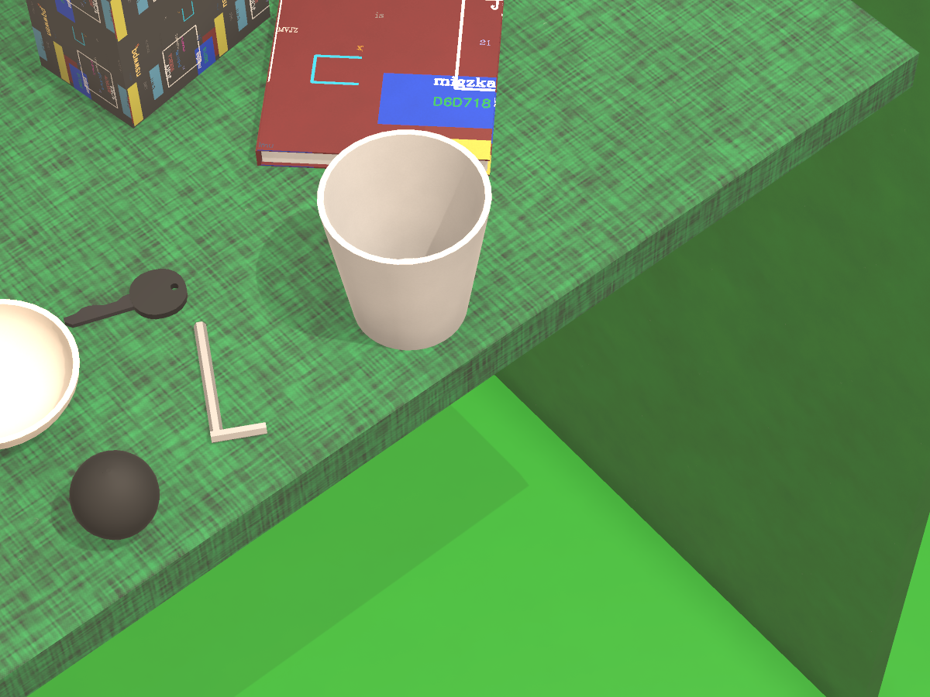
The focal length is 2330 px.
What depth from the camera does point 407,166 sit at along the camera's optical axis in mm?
1090

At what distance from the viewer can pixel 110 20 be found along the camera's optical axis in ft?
3.690

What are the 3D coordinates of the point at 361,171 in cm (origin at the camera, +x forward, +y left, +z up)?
(108.3, 4.8, 8.2)

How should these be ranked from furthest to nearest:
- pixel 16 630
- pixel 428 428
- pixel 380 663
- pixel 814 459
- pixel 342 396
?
pixel 428 428
pixel 380 663
pixel 814 459
pixel 342 396
pixel 16 630

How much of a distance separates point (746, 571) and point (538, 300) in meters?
0.898

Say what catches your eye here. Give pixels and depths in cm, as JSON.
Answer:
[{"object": "ball", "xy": [114, 495], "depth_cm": 101.6}, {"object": "cup", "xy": [406, 220], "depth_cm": 111.4}]

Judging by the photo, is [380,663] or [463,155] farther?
[380,663]

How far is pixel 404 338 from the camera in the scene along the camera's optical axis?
1.093m

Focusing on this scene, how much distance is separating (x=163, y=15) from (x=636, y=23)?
25.0 cm

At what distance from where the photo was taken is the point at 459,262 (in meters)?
1.048

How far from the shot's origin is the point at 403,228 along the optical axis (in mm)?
1118

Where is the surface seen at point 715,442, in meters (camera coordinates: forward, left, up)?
(1.883, -0.202, -0.076)

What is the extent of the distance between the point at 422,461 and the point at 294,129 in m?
0.978

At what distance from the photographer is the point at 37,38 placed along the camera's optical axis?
3.920ft

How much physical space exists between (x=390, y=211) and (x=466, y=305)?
0.058 meters

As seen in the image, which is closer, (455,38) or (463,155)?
(463,155)

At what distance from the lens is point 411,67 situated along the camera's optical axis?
3.915 ft

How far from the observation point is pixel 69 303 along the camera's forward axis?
1123mm
